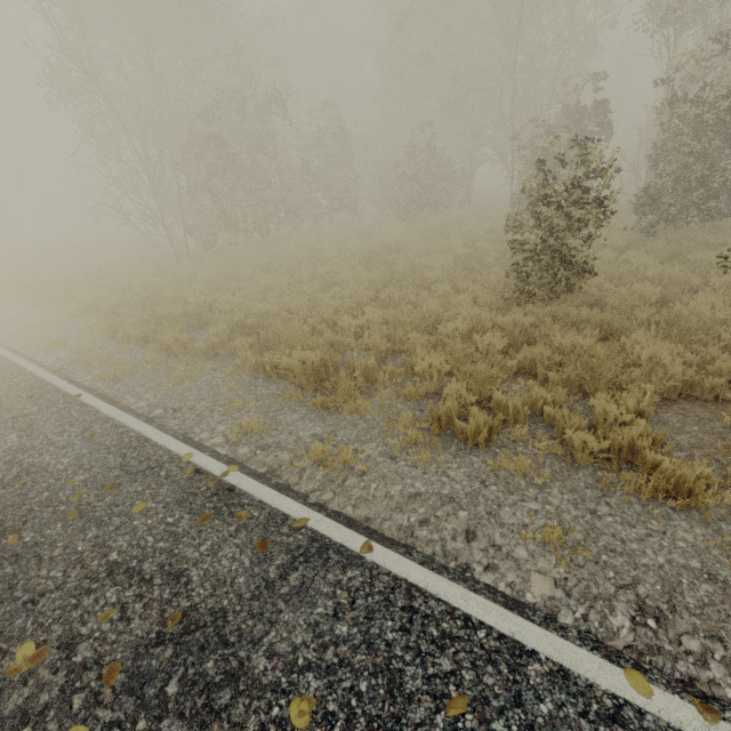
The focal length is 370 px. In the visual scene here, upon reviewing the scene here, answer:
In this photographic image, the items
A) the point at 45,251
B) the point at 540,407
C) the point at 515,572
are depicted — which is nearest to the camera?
the point at 515,572

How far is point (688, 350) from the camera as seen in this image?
5.71 metres

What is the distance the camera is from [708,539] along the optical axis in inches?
120

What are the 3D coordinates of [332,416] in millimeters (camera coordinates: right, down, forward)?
(-456, 712, 5121)

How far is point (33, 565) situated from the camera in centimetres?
320

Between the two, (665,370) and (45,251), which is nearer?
(665,370)

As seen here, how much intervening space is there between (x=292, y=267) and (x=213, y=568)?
33.9ft

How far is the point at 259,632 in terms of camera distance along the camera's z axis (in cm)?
257

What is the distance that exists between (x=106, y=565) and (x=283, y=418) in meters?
2.51

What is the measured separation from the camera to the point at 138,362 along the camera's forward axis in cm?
730

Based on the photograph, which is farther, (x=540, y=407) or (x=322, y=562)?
(x=540, y=407)

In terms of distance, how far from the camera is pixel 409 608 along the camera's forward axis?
265 cm

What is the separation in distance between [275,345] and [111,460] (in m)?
3.16

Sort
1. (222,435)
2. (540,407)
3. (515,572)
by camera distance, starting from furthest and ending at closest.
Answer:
(222,435)
(540,407)
(515,572)

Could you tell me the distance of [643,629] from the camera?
2504 millimetres

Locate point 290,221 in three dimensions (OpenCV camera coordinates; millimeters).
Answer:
(-4052, -7826, 19797)

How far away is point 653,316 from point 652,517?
15.8ft

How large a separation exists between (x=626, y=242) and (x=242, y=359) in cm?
1201

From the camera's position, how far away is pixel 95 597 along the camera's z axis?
2891mm

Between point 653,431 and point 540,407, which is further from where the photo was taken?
point 540,407

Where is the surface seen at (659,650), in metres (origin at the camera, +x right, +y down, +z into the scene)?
(1.92, 1.86, 2.39)

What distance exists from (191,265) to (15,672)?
15.2m

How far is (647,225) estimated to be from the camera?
407 inches
